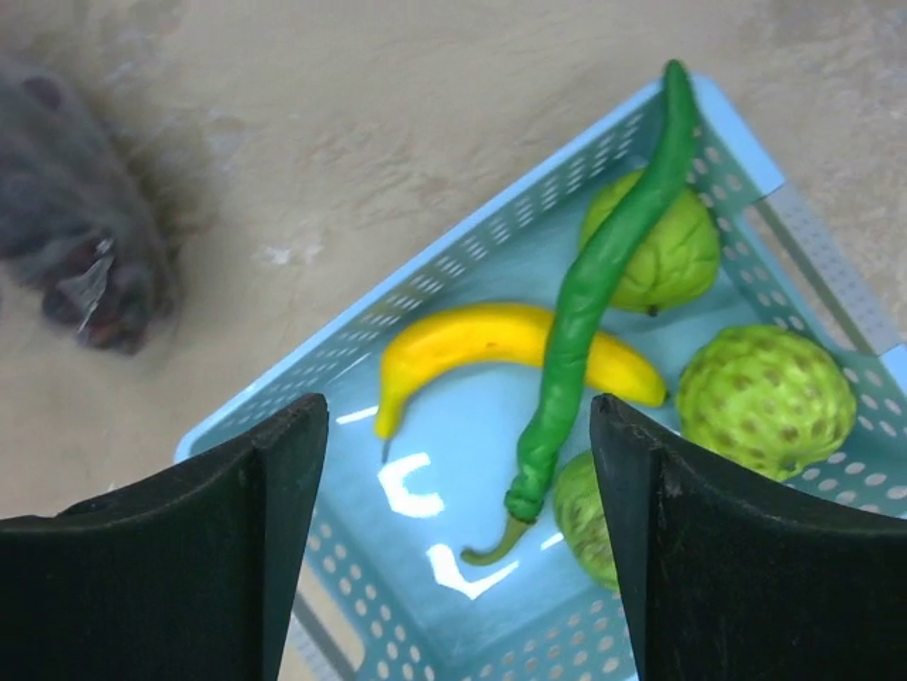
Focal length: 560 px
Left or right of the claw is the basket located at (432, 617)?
Left.
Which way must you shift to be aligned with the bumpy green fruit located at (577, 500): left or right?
Right.
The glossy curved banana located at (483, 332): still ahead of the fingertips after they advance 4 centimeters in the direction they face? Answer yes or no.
Yes.
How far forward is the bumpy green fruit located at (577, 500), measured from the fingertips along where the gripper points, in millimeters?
28 millimeters.
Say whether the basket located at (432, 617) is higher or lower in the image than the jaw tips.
Lower.
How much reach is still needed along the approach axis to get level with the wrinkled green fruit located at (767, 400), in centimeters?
4.9 centimeters.
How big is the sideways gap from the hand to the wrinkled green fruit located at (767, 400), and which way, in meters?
0.131 meters to the right.
